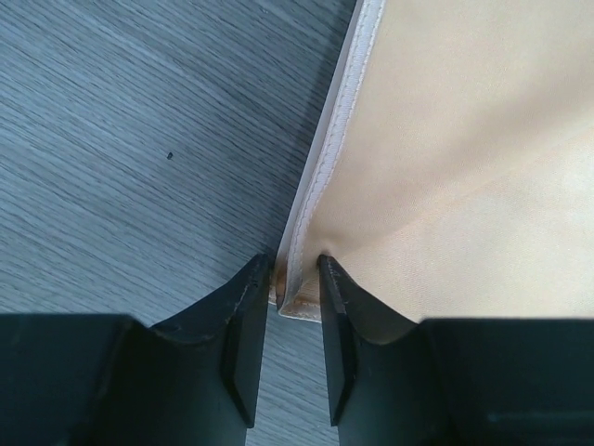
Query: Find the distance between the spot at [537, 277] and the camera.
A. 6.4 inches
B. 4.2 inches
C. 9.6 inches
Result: A
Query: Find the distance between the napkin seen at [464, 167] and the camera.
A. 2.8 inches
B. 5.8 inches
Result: B
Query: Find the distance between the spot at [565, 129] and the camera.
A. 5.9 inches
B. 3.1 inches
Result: A
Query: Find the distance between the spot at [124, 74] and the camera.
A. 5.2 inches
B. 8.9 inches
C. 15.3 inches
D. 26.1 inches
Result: A
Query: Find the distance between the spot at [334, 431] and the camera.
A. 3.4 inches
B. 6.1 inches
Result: A
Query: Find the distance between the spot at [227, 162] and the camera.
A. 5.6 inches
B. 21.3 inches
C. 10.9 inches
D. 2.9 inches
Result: A
